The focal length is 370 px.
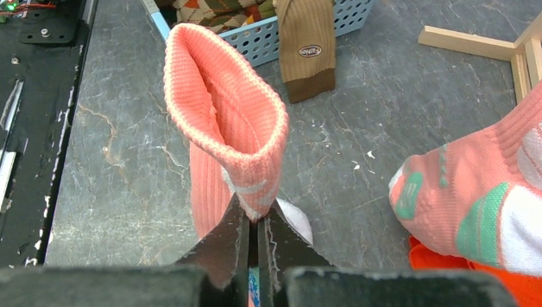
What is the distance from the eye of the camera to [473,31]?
1.835 feet

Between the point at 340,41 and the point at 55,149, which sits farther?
the point at 340,41

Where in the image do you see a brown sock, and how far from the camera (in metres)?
(307,26), 0.426 metres

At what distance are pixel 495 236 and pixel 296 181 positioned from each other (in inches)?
8.81

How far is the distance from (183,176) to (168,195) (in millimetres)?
27

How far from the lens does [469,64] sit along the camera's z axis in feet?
1.727

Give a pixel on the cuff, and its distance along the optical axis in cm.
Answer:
[228, 121], 12.8 cm

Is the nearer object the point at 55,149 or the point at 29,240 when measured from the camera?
the point at 29,240

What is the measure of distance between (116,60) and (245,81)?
1.391 feet

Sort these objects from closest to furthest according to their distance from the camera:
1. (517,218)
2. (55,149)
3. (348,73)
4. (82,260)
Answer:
1. (517,218)
2. (82,260)
3. (55,149)
4. (348,73)

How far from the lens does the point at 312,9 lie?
1.379ft

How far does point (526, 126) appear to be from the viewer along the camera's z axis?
203 millimetres

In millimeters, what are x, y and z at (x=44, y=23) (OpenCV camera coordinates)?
(-300, -171, 483)

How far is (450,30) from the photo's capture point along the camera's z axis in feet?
1.825

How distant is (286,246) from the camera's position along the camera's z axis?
0.089 m

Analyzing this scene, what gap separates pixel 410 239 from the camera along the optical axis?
0.395 metres

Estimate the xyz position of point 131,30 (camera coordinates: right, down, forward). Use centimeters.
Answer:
(-19.1, -16.8, 50.5)

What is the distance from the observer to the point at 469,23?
567mm

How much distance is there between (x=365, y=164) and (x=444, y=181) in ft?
0.527
